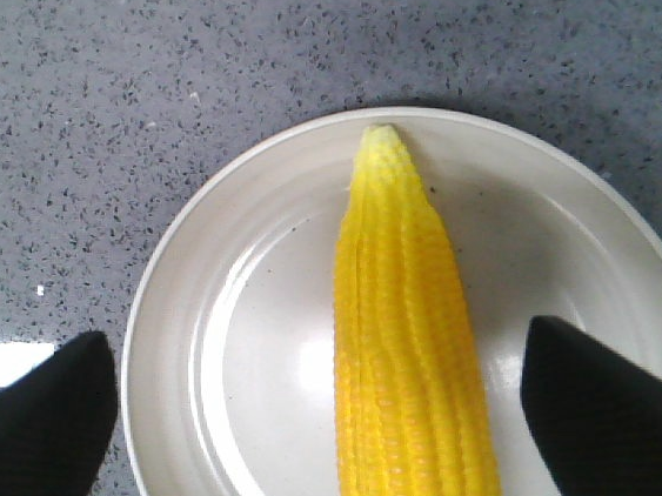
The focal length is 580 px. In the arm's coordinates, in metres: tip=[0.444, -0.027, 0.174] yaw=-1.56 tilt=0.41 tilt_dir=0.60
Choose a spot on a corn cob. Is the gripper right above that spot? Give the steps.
Corn cob: pixel (416, 461)
Spot straight below the gripper: (361, 305)
Offset right in the image ~ 0.018 m
Offset up in the image ~ -0.043 m
Image right, in the arm's axes = (cos(yaw), sin(yaw)) = (cos(-1.56), sin(-1.56)) = (0.011, -1.000)
Image up, in the arm's axes = (-sin(yaw), cos(yaw)) = (1.000, 0.011)
Move = offset right * image right + offset up * image up = 0.018 * (0.011, -1.000) + (-0.043) * (1.000, 0.011) = (-0.043, -0.018) m
Target = tip + move = (0.444, -0.027) + (-0.043, -0.018) = (0.401, -0.045) m
Distance to move = sqrt((-0.043)**2 + (-0.018)**2) = 0.047 m
Lined up (within 0.02 m)? 0.047 >= 0.02, so no
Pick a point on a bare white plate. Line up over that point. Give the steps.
Bare white plate: pixel (228, 382)
Spot straight below the gripper: (361, 305)
Offset right in the image ~ -0.055 m
Offset up in the image ~ -0.039 m
Image right, in the arm's axes = (cos(yaw), sin(yaw)) = (cos(-1.56), sin(-1.56)) = (0.011, -1.000)
Image up, in the arm's axes = (-sin(yaw), cos(yaw)) = (1.000, 0.011)
Move = offset right * image right + offset up * image up = -0.055 * (0.011, -1.000) + (-0.039) * (1.000, 0.011) = (-0.040, 0.055) m
Target = tip + move = (0.444, -0.027) + (-0.040, 0.055) = (0.404, 0.028) m
Distance to move = sqrt((-0.040)**2 + 0.055**2) = 0.068 m
Lined up to begin with (within 0.02 m)? 0.068 >= 0.02, so no
